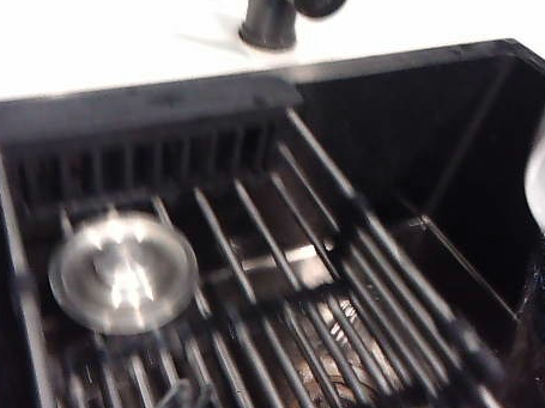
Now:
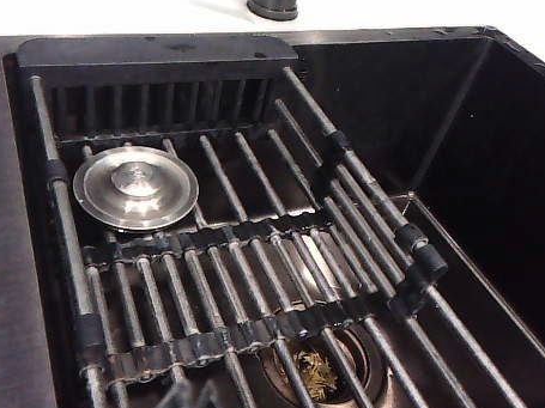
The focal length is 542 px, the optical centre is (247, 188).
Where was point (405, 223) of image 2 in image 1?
[452, 318]
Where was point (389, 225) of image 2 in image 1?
[431, 315]
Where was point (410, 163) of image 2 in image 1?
[424, 189]
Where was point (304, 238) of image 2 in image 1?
[323, 313]
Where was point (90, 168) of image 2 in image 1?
[69, 255]
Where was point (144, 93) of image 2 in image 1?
[127, 156]
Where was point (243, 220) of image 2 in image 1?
[253, 302]
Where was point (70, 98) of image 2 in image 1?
[40, 165]
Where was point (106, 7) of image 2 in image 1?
[78, 51]
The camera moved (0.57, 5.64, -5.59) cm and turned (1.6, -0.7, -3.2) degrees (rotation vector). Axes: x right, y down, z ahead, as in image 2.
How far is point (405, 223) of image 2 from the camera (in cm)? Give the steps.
Same point in image 1: (452, 318)
Lens distortion: small
Corrected for the turn = (452, 318) rotated by (-1.6, 0.7, 3.2) degrees = (453, 346)
Parallax in y = 346 - 223 = 123 px
Pixels from centre = 346 - 188 = 158 px
Depth = (focal length * move down - pixels from centre * move ahead) / parallax = (542 * 5.64 - 158 * (-5.59)) / 123 = (3056.88 - (-883.22)) / 123 = 3940.1 / 123 = 32.0 cm
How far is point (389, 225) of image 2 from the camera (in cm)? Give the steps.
Same point in image 1: (431, 315)
Lens distortion: small
Corrected for the turn = (431, 315) rotated by (-1.6, 0.7, 3.2) degrees = (432, 342)
Parallax in y = 342 - 225 = 117 px
Pixels from centre = 342 - 188 = 154 px
Depth = (focal length * move down - pixels from centre * move ahead) / parallax = (542 * 5.64 - 154 * (-5.59)) / 117 = (3056.88 - (-860.86)) / 117 = 3917.74 / 117 = 33.5 cm
